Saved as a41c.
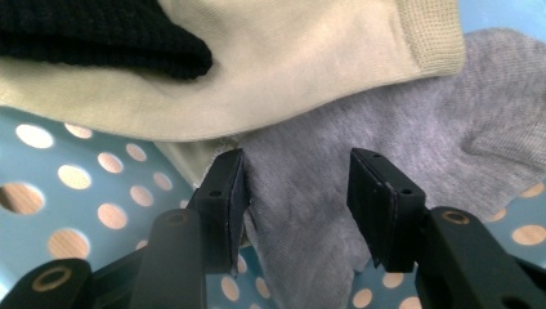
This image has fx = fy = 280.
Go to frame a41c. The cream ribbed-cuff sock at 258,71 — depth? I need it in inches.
4.2
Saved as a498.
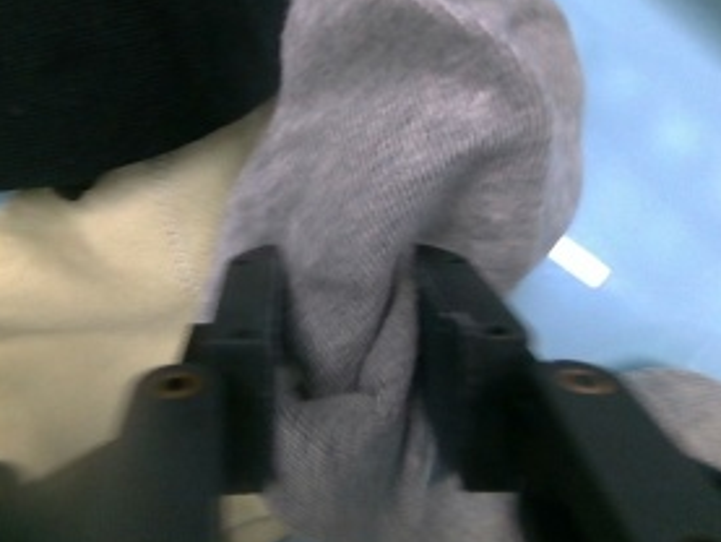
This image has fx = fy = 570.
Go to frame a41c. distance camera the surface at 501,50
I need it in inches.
4.8
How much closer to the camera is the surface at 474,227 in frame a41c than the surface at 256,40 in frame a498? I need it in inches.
1.2
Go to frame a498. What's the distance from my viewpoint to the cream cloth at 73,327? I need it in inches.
4.6
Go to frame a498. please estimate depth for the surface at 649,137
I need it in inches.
4.8
